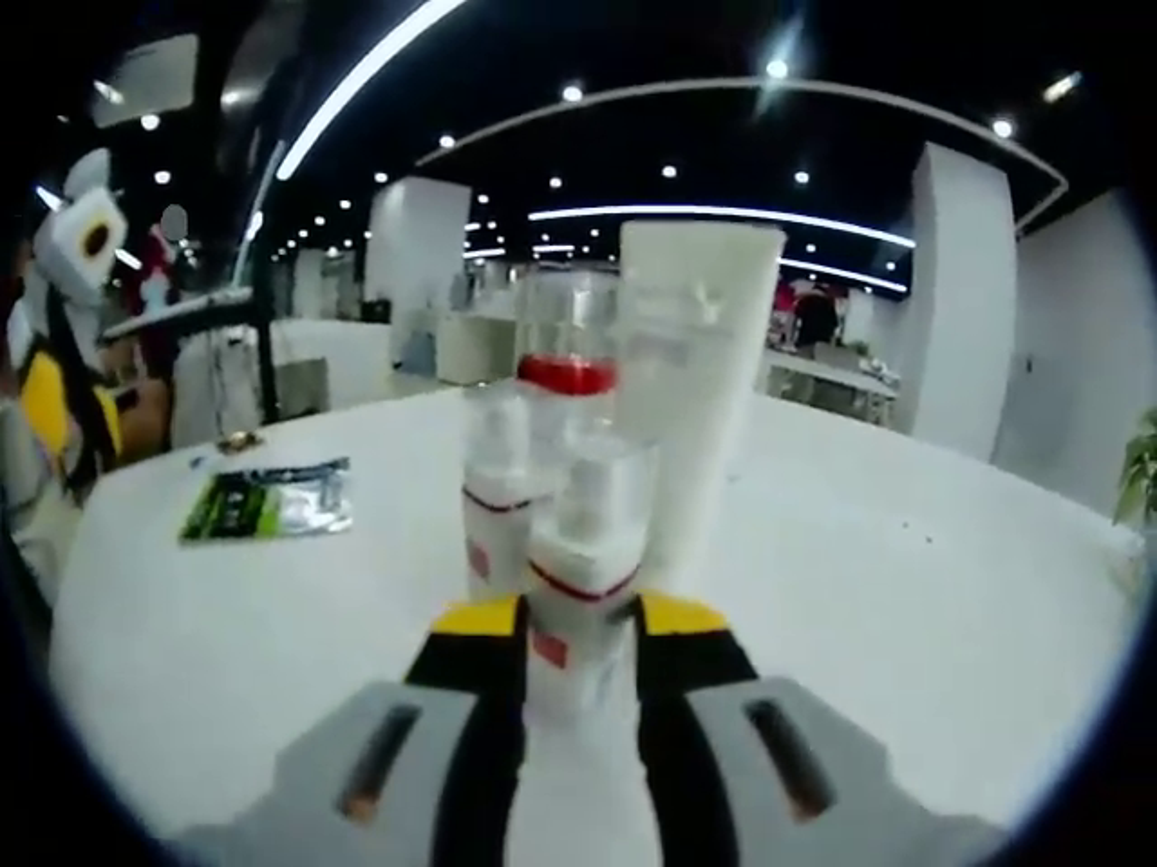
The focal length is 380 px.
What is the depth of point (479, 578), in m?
0.143
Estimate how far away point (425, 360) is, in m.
3.758
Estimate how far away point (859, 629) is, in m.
0.158
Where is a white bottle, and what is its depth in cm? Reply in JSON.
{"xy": [499, 488], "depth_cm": 12.2}
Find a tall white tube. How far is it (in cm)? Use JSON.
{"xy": [684, 392], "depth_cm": 12.0}
